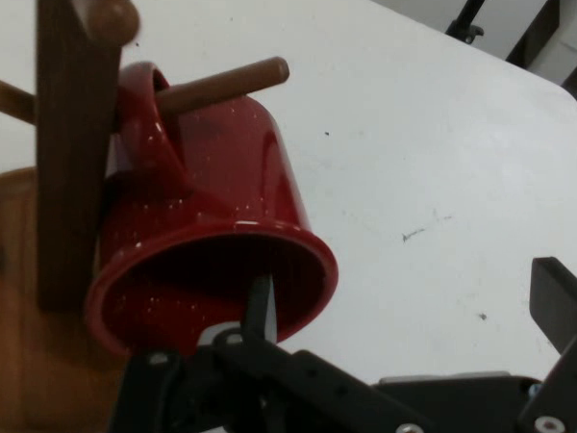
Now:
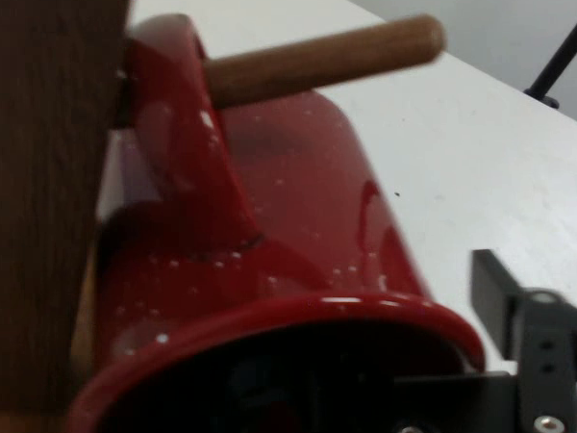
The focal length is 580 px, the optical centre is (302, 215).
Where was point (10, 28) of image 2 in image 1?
[56, 96]
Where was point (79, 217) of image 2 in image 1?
[95, 183]
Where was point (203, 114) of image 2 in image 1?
[156, 124]
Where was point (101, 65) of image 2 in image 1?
[102, 107]
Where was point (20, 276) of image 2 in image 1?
[62, 219]
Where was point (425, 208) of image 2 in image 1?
[349, 143]
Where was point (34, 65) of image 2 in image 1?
[68, 111]
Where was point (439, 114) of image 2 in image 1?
[363, 59]
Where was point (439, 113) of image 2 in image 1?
[363, 59]
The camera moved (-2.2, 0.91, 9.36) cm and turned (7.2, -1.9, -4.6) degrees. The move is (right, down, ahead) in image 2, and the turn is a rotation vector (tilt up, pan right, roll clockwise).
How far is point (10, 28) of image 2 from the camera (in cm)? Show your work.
Match in image 1: (56, 96)
Lens distortion: small
Corrected for the turn = (56, 96) rotated by (-7.2, 1.9, 4.6) degrees = (90, 154)
Parallax in y = 154 - 28 = 126 px
Pixels from centre = 154 - 215 = -61 px
Depth = (focal length * move down - pixels from centre * move ahead) / parallax = (580 * 0.91 - (-61) * 9.36) / 126 = (527.8 - (-570.96)) / 126 = 1098.76 / 126 = 8.7 cm
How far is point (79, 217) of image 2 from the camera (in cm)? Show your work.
Match in image 1: (95, 183)
Lens distortion: small
Corrected for the turn = (95, 183) rotated by (-7.2, 1.9, 4.6) degrees = (117, 240)
Parallax in x = 117 - 79 = 38 px
Pixels from centre = 117 - 302 = -185 px
Depth = (focal length * move right - pixels from centre * move ahead) / parallax = (580 * (-2.2) - (-185) * 9.36) / 38 = (-1276 - (-1731.6)) / 38 = 455.6 / 38 = 12.0 cm
